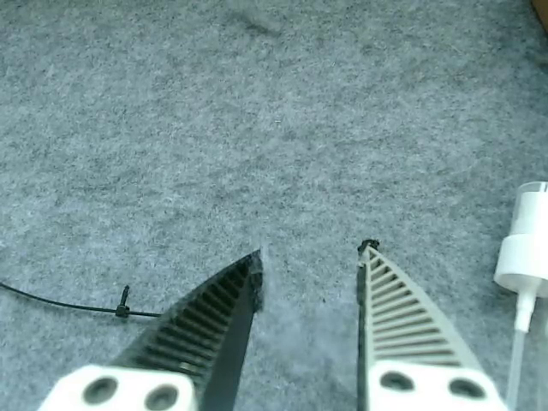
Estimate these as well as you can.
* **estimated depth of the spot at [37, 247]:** 19.4 cm
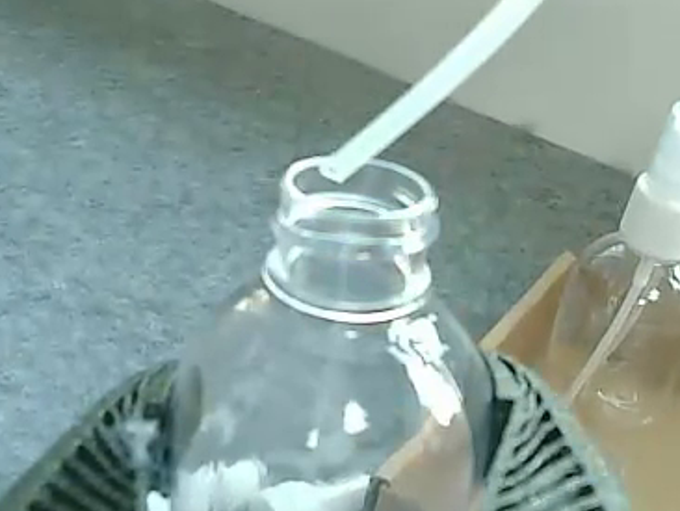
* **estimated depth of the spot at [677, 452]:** 30.8 cm
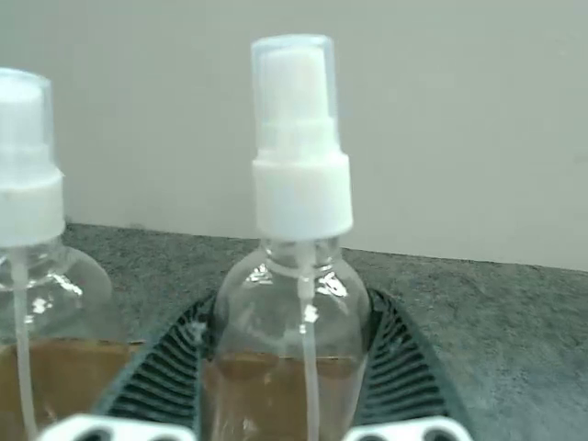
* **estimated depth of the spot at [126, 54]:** 27.8 cm
